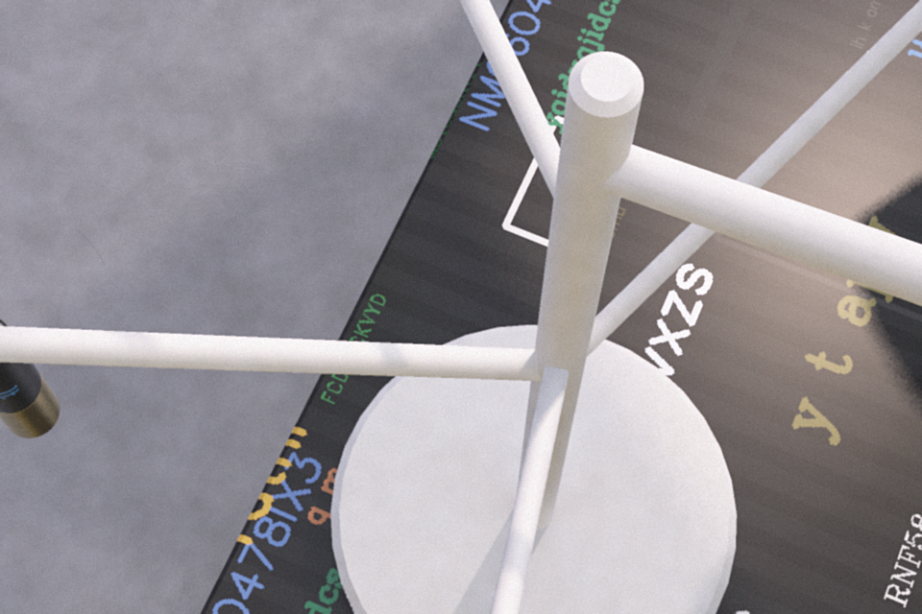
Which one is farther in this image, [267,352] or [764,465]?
[764,465]

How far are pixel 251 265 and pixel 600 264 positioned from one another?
1135mm

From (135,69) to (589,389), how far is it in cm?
106.3

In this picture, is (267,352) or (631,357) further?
(631,357)

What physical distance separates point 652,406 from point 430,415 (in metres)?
0.075

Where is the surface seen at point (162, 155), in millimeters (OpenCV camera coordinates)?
(-272, -138, 1495)

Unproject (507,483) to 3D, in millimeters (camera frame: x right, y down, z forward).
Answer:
(15, 59, 543)

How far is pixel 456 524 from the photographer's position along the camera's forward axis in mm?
538

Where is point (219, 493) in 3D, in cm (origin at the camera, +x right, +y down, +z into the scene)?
(-20.3, 15.7, 137.4)

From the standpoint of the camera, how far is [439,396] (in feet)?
1.820

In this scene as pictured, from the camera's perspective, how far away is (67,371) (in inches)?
55.71

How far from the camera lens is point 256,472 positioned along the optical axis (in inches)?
54.38

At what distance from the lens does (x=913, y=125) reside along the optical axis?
2.003 feet

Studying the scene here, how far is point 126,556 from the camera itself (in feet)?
4.441

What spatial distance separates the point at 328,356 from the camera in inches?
15.15

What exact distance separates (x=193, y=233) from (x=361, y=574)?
3.177 feet

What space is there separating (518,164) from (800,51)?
118 millimetres

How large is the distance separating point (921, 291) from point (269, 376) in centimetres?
116.7

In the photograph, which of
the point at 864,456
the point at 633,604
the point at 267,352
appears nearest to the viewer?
the point at 267,352

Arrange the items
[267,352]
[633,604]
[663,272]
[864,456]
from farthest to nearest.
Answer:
[864,456], [633,604], [663,272], [267,352]

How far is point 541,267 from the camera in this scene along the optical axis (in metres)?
0.588

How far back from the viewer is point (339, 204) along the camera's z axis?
1.476 metres

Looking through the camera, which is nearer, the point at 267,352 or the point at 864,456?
the point at 267,352
